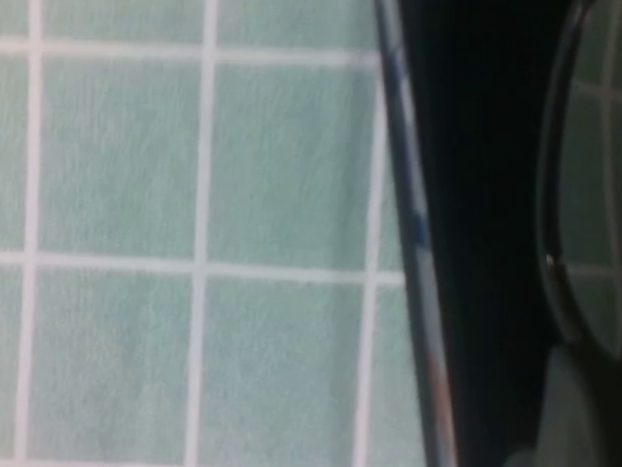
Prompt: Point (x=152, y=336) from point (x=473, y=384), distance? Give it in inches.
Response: 2.9

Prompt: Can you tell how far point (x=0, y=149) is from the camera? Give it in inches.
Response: 8.3

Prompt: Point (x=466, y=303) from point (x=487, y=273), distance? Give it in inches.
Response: 0.3

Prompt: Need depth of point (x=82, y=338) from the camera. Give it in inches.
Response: 8.3

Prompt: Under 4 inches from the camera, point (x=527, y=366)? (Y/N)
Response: N

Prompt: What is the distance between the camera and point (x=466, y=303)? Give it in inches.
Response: 7.9

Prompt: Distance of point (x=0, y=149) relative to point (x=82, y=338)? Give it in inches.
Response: 1.9

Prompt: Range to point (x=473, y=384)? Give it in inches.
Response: 8.0

